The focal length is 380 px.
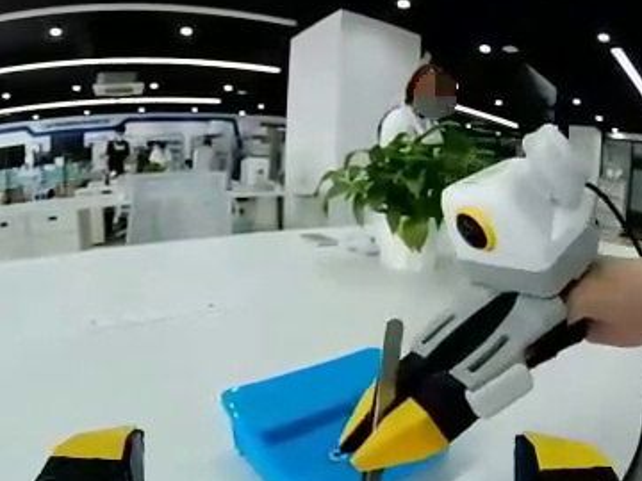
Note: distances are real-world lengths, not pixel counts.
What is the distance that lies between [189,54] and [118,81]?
1185 millimetres

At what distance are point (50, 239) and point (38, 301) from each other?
2.030 meters

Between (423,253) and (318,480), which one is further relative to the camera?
(423,253)

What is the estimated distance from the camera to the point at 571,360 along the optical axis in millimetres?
408

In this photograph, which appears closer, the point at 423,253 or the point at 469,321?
the point at 469,321

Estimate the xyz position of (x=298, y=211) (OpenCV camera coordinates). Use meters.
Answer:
(-0.215, -0.284, 3.640)

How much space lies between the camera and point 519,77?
1.648 meters

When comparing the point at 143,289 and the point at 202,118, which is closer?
the point at 143,289

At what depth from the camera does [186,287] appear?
69.2 cm

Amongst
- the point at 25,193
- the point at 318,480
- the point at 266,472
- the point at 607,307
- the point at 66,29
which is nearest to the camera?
the point at 607,307

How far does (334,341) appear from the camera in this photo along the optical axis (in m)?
0.498

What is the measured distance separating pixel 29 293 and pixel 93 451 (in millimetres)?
751

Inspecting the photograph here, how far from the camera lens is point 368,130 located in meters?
3.324

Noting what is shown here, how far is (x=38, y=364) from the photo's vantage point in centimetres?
36.5

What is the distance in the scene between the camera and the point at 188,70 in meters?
4.708

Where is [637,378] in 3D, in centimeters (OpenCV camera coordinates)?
(41.2, 17.8, 33.7)

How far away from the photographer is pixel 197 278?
749 millimetres

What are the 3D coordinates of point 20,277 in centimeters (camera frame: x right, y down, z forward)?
(-72.4, 8.0, 69.1)

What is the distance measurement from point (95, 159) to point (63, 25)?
199.5cm

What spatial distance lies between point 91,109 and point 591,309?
5.866 m

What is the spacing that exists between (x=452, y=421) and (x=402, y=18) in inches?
157.70

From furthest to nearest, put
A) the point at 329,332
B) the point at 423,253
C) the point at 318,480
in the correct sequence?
the point at 423,253 > the point at 329,332 > the point at 318,480

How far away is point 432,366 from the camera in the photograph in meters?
0.197
